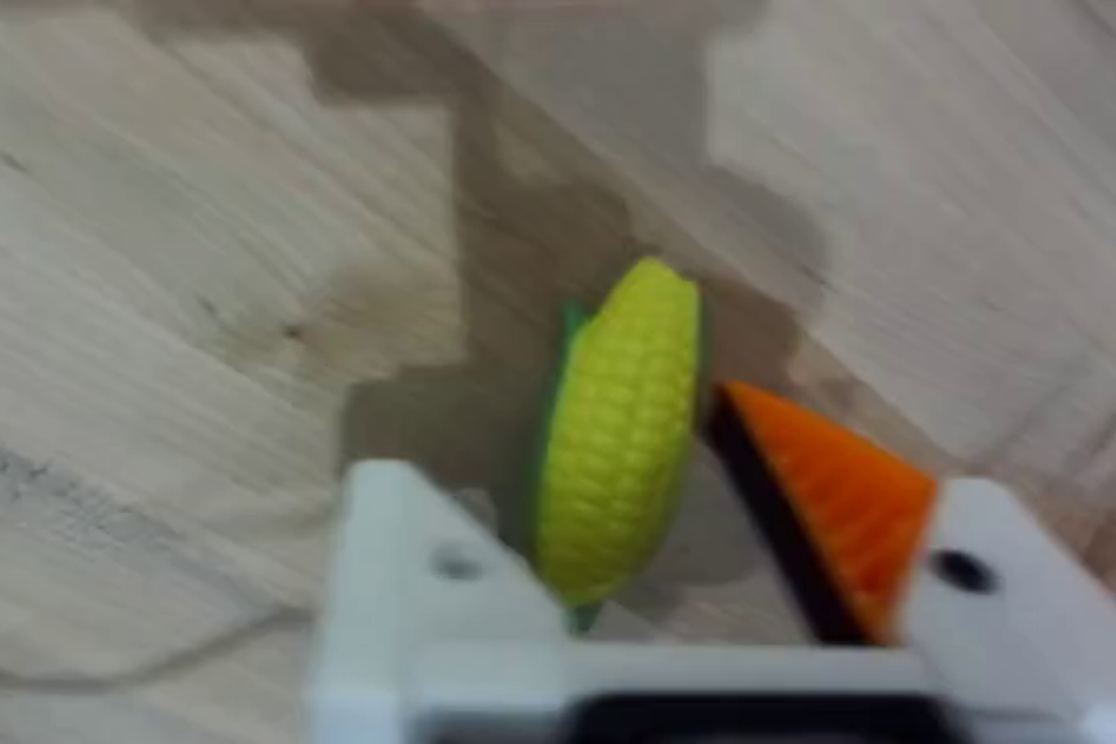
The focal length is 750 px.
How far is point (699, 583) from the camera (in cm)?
22.2
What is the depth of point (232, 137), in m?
0.164
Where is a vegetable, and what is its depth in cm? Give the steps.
Pixel: (616, 430)
Endpoints: (551, 418), (685, 452)
Apparent size = √((685 − 551)² + (452 − 418)²) = 138 px
True size ≈ 3.2 cm
Depth = focal length × true size / apparent size = 750 × 3.2 / 138 = 17.4 cm
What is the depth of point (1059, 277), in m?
0.198
